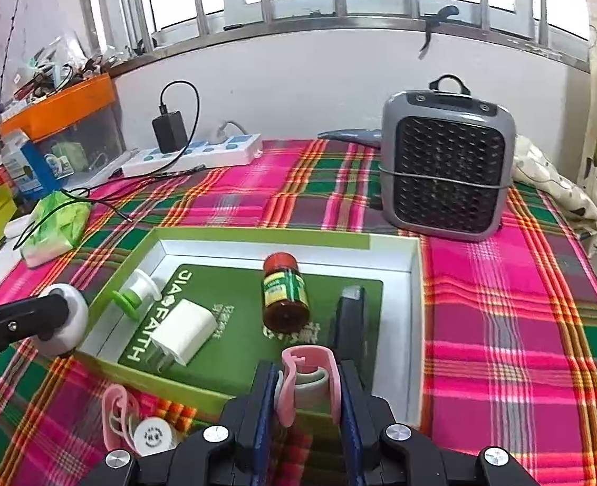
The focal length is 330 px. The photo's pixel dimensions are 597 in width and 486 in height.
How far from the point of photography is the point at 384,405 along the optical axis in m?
0.083

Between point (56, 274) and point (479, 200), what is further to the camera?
point (56, 274)

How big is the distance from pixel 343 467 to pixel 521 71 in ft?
2.319

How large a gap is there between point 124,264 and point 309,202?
19.6 cm

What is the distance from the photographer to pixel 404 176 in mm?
261

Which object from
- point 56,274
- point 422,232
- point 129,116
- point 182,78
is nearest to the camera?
point 422,232

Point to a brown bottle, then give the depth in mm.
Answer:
[284,294], 204 mm

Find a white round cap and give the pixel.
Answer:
[151,435]

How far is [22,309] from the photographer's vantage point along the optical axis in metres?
0.119

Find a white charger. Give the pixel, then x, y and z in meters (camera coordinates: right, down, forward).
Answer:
(183, 334), at (-0.077, 0.059, 0.201)

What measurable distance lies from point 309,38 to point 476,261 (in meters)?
0.508

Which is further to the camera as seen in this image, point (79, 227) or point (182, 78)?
point (182, 78)

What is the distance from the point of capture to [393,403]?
6.54 inches

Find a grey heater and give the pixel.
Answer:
[446,184]

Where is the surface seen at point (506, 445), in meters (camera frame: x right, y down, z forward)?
(0.120, 0.111, 0.130)

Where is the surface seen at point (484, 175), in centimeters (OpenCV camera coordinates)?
(15.0, -6.0, 23.1)

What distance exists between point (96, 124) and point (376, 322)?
0.708 m

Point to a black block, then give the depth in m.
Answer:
(348, 324), 0.186 m

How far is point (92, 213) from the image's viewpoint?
0.435 metres

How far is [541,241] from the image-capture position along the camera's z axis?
274 mm

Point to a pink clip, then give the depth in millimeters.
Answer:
(306, 376), 110 millimeters

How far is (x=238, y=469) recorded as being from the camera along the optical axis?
0.204 ft

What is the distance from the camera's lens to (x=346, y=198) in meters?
0.356
